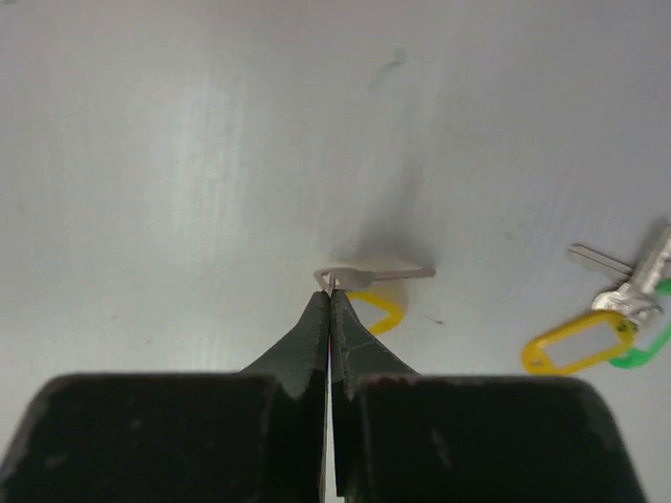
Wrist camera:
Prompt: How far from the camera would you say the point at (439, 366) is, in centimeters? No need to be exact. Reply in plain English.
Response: In camera coordinates, the point at (439, 366) has a depth of 20 cm.

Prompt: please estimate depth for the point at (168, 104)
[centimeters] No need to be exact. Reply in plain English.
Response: The estimated depth of the point at (168, 104) from the camera is 16 cm.

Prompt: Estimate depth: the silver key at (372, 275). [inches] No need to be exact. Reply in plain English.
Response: Along the camera's viewing axis, the silver key at (372, 275) is 7 in out.

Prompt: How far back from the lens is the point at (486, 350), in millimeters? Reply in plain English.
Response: Relative to the camera, the point at (486, 350) sits at a depth of 195 mm.

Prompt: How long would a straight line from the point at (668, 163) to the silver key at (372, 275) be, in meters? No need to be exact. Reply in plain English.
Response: The direct distance between the point at (668, 163) and the silver key at (372, 275) works out to 0.12 m.

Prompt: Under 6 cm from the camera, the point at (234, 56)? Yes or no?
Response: No

